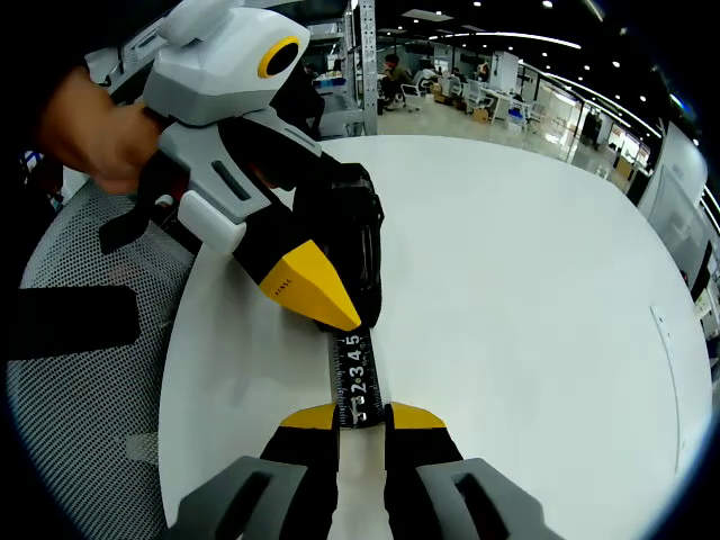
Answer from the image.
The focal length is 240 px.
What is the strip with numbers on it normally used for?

Measuring lengths

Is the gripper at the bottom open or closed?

It is slightly open, with its jaws on either side of the end of the black tape.

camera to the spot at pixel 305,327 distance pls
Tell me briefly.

15 centimetres or so.

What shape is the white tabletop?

Rounded, with curved edges

